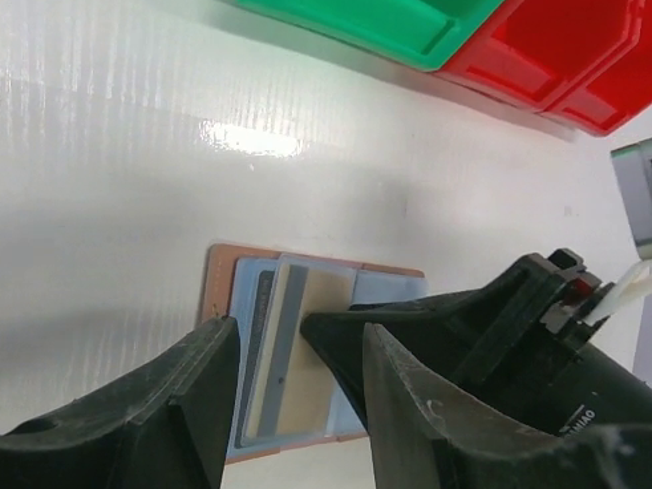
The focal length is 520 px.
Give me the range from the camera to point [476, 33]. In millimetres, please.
261 millimeters

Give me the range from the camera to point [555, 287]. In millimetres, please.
178 millimeters

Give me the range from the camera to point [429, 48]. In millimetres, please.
258 millimeters

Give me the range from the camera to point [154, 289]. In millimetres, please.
214 millimeters

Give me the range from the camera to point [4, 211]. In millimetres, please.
174 millimeters

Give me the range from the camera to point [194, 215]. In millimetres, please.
223 millimeters

